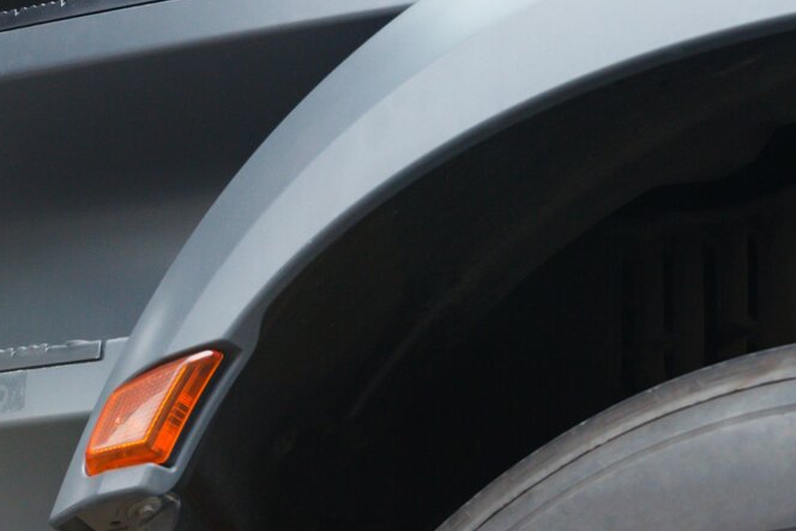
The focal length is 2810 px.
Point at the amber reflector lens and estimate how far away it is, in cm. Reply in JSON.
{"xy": [150, 414], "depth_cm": 208.6}
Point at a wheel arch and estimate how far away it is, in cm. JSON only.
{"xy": [553, 50], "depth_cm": 201.4}
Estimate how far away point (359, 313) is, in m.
2.196
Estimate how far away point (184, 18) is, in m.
2.475
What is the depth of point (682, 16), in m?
1.960
